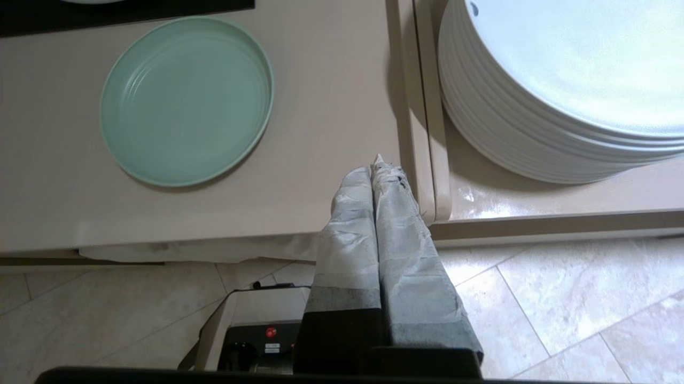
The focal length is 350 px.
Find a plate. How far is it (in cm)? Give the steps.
Pixel: (188, 98)
Opposite edges: (111, 153), (263, 51)
Size in the image = √((263 − 111)² + (153 − 51)²) = 183 px
Real size ≈ 18.5 cm
Distance = focal length × real size ÷ size in the image = 350 × 18.5 ÷ 183 = 35.4 cm
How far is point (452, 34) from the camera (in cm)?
24.4
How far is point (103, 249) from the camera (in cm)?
35.5
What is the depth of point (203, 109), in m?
0.36
